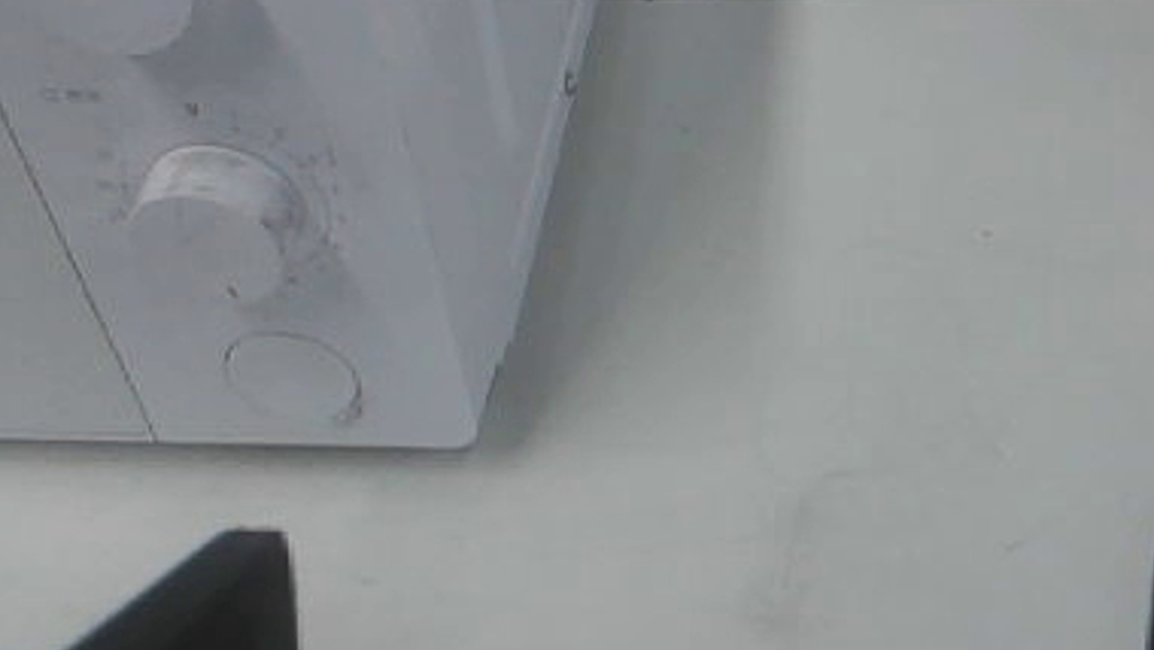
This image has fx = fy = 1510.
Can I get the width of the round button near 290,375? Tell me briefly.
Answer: The breadth of the round button near 290,375 is about 3.5 cm.
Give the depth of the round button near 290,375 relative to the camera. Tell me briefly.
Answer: The round button near 290,375 lies at roughly 40.7 cm from the camera.
